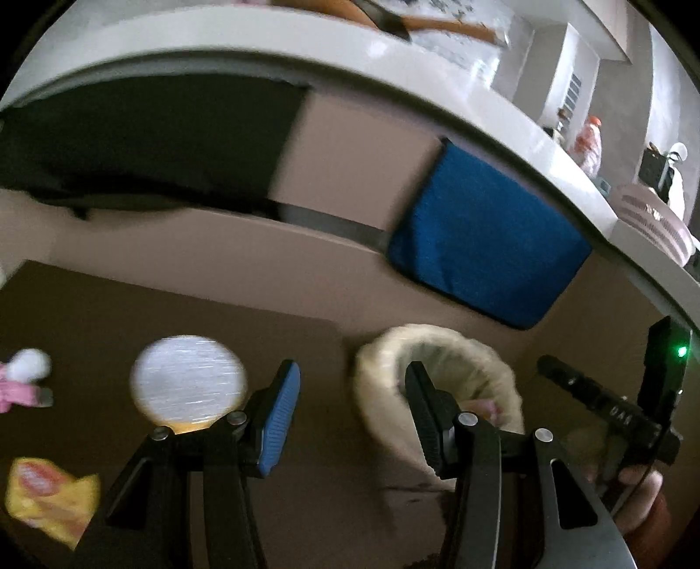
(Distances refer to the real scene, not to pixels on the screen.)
As the crow flies, point 207,366 to point 316,426 is 12 centimeters.
For point 449,341 versus point 207,366, the deeper object is point 449,341.
From the lens, point 284,411 is about 9 centimeters away.
Point 277,398 has a depth from the camera of 9 centimeters.
From the lens, point 316,426 is about 24 centimeters away.
From the viewpoint of this photo, point 241,444 is 7 centimeters away.
The range from the camera to point 473,314 is 41 centimeters.
The straight-line distance between point 284,411 and point 473,314 is 39 centimeters.
